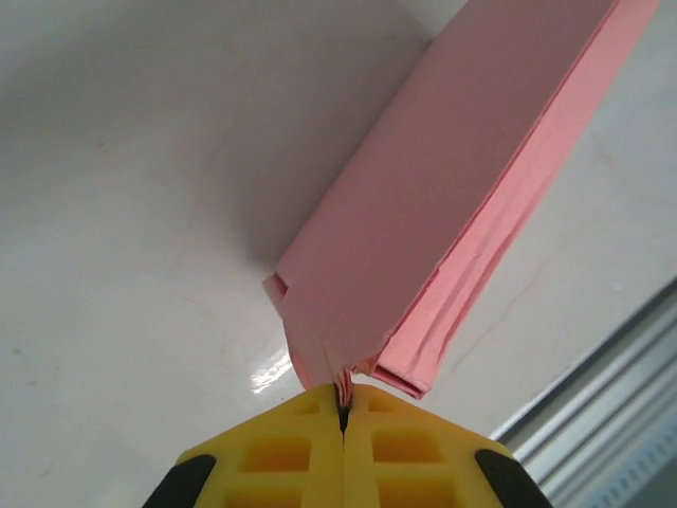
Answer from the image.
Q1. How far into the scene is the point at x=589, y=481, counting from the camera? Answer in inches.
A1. 13.1 in.

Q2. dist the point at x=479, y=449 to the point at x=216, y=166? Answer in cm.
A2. 17.2 cm.

